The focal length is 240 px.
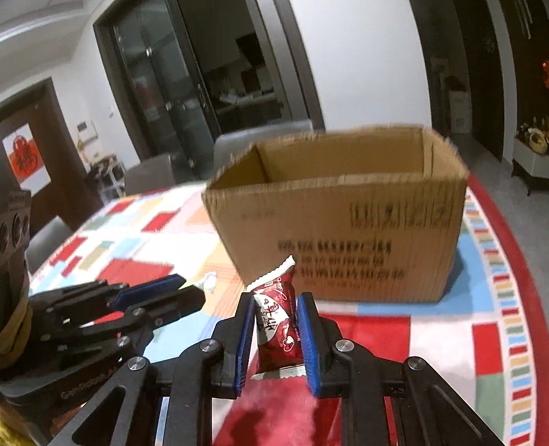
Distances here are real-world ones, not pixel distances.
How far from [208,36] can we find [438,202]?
13.435 feet

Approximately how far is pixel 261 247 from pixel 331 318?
0.11 meters

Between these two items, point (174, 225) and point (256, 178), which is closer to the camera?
point (256, 178)

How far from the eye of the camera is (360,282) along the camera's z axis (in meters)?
0.22

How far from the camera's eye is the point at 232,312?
291 millimetres

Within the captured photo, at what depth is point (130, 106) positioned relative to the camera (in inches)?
64.73

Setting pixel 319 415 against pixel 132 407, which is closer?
pixel 132 407

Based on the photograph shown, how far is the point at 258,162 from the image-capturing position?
33.5 cm

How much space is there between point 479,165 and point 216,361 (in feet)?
8.71

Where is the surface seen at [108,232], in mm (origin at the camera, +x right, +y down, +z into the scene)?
(-569, 25, 692)

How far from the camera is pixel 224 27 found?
2.70 metres

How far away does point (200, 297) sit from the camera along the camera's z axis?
0.15 metres

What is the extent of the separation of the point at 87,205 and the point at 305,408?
251.2 cm

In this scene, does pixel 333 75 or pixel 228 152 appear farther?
pixel 333 75

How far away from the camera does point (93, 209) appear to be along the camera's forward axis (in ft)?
6.24

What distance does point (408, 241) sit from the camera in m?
0.18

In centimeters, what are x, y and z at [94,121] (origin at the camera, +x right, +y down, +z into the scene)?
(-174.7, -101.7, 174.0)

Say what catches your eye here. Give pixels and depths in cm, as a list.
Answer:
- red snack packet (277, 321): 11.0 cm
- box (343, 223): 18.8 cm
